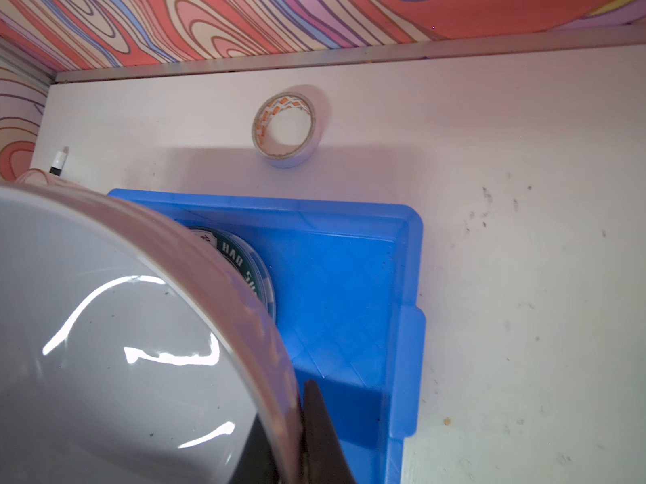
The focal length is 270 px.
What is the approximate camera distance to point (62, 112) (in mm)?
491

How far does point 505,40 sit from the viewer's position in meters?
0.344

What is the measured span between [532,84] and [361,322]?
1.006 feet

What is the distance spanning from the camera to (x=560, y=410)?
0.914 ft

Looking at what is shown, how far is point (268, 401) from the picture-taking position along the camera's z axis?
0.062 m

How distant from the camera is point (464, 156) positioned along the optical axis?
0.325 meters

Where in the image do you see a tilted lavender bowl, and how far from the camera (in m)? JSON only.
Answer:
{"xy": [66, 335], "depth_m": 0.105}

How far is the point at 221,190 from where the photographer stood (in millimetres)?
386

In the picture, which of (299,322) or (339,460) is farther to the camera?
(299,322)

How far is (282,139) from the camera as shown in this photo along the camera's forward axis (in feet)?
1.228

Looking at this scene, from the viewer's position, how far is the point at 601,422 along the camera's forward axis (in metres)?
0.272

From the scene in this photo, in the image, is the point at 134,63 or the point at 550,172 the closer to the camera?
the point at 550,172

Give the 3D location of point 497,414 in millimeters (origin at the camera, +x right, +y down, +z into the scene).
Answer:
(168, 157, 287)

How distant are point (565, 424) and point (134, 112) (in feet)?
2.261

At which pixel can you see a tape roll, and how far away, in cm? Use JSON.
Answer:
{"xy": [284, 125], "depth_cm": 37.7}

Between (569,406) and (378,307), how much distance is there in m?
0.183

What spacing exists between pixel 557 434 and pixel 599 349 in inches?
3.24

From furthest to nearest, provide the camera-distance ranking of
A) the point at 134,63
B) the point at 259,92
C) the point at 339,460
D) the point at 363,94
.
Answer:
the point at 134,63, the point at 259,92, the point at 363,94, the point at 339,460

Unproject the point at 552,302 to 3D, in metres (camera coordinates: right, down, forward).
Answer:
(0.220, 0.055, 0.291)
